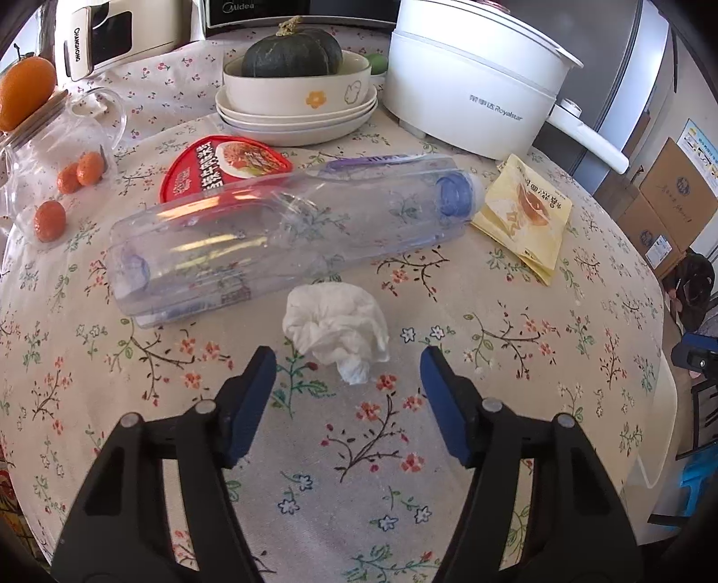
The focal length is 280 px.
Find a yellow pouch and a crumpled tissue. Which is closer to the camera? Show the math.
Yellow pouch: pixel (525, 215), depth ≈ 21.1 cm
Crumpled tissue: pixel (337, 328), depth ≈ 11.1 cm
Comparison: 11.1 < 21.1
Answer: crumpled tissue
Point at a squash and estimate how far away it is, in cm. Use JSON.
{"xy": [292, 52], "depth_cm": 17.5}
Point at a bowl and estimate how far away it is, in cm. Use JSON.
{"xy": [296, 92], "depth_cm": 18.4}
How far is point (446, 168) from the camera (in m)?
0.16
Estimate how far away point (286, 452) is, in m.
0.11
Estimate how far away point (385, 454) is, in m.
0.11
